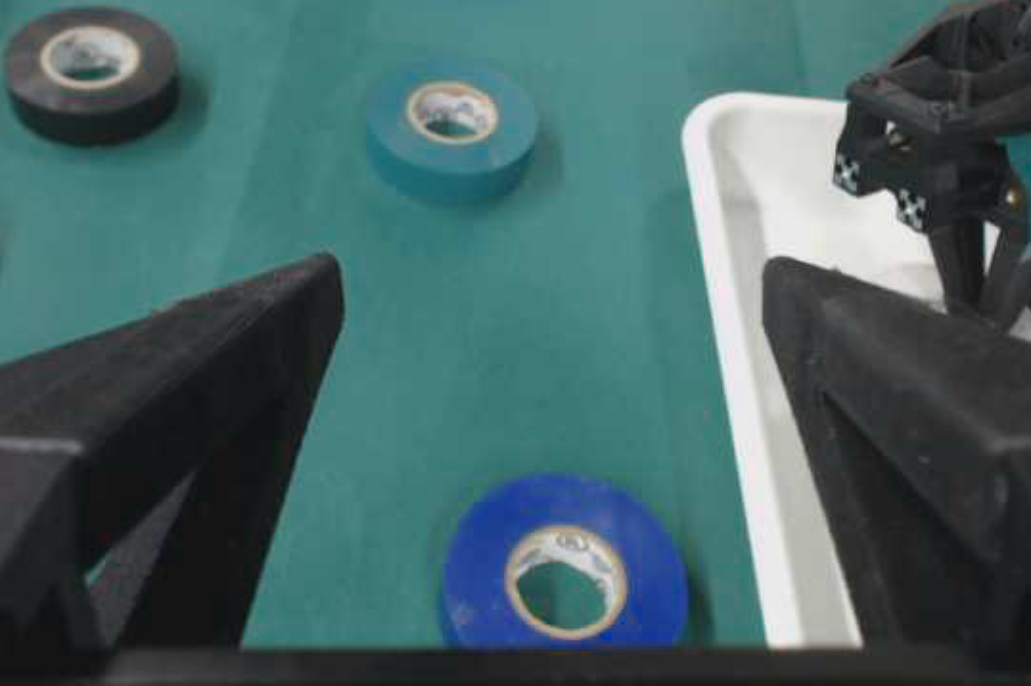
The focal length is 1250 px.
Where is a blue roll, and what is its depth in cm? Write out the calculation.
Position in the image: (535, 522)
Endpoints: (447, 562), (681, 562)
Span in pixels = 681 - 447 = 234 px
Real span ≈ 7.0 cm
Depth = focal length × real span / span in pixels = 1250 × 7.0 / 234 = 37.4 cm
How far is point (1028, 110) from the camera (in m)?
0.369
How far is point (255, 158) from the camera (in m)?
0.481
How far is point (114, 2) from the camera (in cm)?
53.1
